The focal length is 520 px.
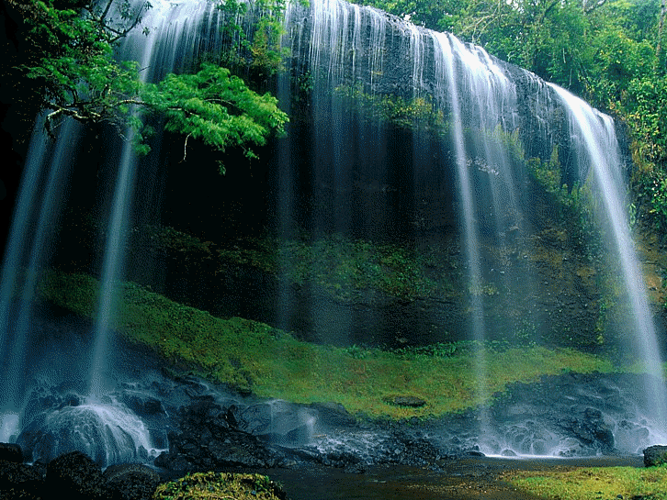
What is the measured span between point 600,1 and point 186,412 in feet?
68.7

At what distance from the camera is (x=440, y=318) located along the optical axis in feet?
47.3

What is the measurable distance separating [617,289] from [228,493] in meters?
13.6

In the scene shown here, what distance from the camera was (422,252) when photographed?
14799 millimetres

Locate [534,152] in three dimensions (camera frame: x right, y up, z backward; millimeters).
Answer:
(5488, 2664, -14227)

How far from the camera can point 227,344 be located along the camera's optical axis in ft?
41.9

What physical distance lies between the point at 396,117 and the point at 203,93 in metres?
5.38

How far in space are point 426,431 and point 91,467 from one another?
6.72 m

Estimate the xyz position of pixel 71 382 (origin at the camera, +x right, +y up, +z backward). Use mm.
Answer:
(-5639, -2843, -11071)

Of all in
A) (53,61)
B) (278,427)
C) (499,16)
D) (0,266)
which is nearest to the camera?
(53,61)

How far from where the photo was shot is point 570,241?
14969 millimetres

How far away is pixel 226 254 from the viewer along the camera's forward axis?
13.8m

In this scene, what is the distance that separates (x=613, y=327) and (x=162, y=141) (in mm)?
13433

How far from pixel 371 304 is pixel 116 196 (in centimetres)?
745

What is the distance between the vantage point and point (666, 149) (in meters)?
15.3

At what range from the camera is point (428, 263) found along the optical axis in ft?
48.4

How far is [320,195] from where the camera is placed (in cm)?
1438

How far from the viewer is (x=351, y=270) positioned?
47.6 feet

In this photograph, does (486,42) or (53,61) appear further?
(486,42)

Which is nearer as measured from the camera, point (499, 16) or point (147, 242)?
point (147, 242)

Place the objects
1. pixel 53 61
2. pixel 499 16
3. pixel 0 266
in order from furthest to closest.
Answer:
1. pixel 499 16
2. pixel 0 266
3. pixel 53 61

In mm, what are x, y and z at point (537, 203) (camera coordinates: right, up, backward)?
(5841, 1340, -14875)

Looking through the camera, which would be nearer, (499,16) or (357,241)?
(357,241)
